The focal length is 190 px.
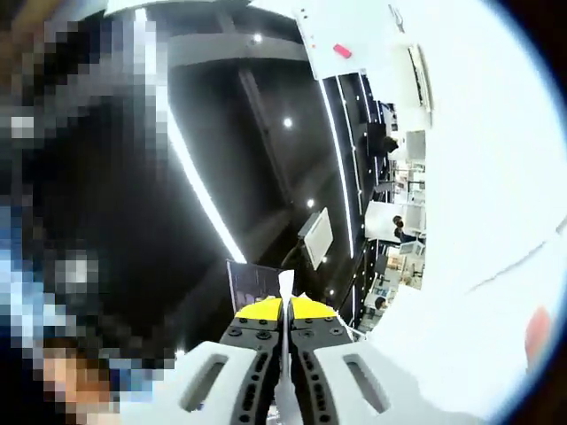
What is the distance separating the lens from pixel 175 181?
1881 mm

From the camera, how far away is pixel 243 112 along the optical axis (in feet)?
7.930

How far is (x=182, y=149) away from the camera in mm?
1626

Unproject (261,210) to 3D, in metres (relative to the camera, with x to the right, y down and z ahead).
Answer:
(-0.360, -0.070, 2.906)

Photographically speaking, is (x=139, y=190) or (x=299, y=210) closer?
(x=139, y=190)

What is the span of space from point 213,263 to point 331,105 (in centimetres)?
442.4

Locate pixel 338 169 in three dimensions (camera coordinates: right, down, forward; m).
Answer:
(1.387, -1.161, 4.543)

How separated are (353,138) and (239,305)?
18.193ft

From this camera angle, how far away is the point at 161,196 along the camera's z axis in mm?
1770

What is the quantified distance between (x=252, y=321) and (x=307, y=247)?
337.7 cm

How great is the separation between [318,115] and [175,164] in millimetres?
3241

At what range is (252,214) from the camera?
279.2 cm

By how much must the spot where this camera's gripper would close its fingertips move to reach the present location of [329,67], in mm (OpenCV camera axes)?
(254, -936, 705)

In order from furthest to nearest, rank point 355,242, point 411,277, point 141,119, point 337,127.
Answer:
point 355,242
point 337,127
point 411,277
point 141,119

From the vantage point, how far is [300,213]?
362.3 cm

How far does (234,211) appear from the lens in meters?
2.544

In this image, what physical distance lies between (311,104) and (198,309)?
172.23 inches

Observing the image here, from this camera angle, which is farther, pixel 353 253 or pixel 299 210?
pixel 353 253

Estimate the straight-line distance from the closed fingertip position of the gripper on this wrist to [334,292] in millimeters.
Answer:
5562

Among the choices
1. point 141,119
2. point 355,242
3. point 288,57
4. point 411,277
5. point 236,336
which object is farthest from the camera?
point 355,242

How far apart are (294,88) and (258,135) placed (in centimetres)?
148.0

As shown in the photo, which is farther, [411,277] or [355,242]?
[355,242]

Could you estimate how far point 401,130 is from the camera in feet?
1.813

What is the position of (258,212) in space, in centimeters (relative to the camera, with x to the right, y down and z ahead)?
(-41.0, -4.2, 286.4)

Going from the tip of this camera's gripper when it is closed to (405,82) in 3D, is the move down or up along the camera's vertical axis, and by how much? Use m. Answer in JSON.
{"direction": "up", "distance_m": 0.549}

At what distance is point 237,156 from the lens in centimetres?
249.9

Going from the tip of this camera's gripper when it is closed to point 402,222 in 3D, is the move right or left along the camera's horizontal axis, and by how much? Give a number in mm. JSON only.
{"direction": "right", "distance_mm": 2065}
